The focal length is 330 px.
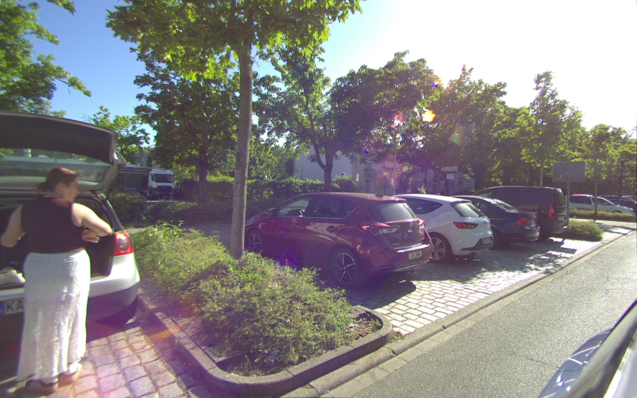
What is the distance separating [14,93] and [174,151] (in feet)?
17.4

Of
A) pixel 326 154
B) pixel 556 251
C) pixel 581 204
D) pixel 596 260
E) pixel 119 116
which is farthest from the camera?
pixel 119 116

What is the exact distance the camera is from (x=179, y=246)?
5.59m

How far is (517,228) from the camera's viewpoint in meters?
8.80

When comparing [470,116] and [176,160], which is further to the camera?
[470,116]

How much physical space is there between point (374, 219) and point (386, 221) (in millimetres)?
192

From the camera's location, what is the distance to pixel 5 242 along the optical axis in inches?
97.4

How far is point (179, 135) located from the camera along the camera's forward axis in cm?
1399

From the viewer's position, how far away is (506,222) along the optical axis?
892 cm

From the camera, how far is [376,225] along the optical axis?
509 centimetres

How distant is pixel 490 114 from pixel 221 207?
23.2 meters

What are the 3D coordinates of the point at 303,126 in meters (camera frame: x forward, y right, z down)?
(16.70, -0.55, -3.36)

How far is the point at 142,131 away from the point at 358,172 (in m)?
18.4

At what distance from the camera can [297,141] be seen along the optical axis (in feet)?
62.2

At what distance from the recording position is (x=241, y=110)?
4.51 m

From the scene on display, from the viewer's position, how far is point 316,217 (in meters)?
5.78

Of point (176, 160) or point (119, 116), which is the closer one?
point (176, 160)

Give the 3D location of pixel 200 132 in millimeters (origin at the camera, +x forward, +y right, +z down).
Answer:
(14174, -4892, -2599)

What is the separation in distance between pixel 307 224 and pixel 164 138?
429 inches

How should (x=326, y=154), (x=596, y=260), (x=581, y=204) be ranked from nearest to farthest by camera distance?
(x=596, y=260) → (x=326, y=154) → (x=581, y=204)

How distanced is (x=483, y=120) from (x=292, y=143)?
18434mm

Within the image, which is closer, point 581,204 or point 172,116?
point 172,116

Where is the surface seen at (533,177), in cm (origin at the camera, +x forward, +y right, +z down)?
(4093, 2731, -214)
